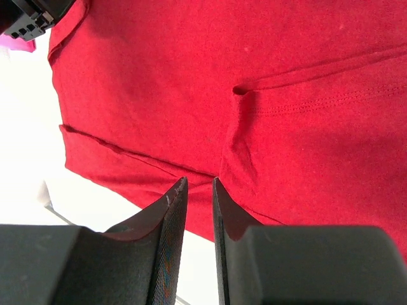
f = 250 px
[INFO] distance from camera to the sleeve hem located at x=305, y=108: 0.212 m
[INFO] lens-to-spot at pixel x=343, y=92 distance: 0.191 m
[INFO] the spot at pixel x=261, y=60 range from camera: 0.224 m
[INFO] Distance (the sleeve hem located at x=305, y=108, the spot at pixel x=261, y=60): 0.059 m
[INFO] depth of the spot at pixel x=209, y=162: 0.297 m
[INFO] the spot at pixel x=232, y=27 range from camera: 0.230 m
